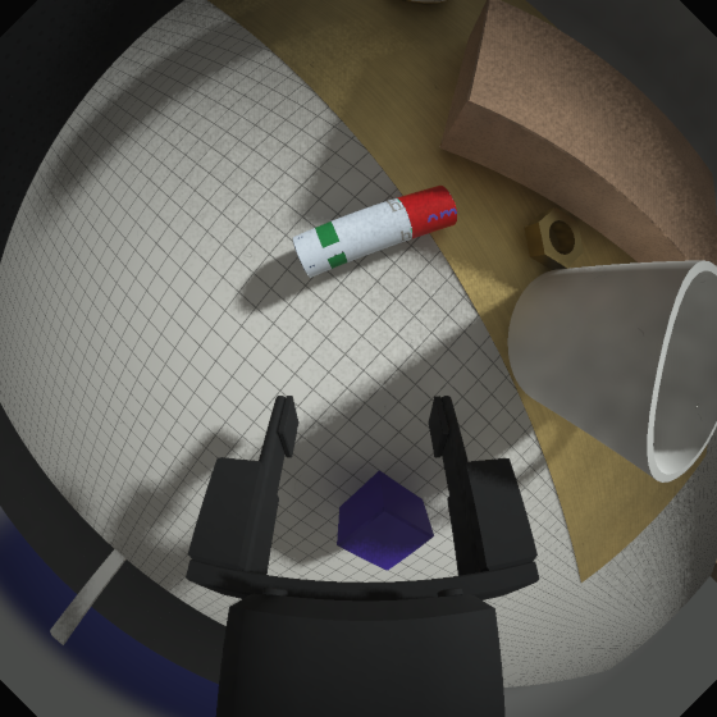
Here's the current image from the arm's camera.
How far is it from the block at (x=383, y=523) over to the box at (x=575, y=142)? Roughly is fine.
The segment joining the block at (x=383, y=523) and the box at (x=575, y=142) has a length of 0.18 meters.
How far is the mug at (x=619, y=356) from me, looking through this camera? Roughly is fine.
The distance between the lens and the mug at (x=619, y=356) is 0.06 meters.
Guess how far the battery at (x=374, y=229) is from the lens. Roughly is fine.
The estimated depth of the battery at (x=374, y=229) from the camera is 0.10 meters.
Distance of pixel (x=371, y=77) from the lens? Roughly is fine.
The range from the camera to pixel (x=371, y=77) is 0.10 meters.
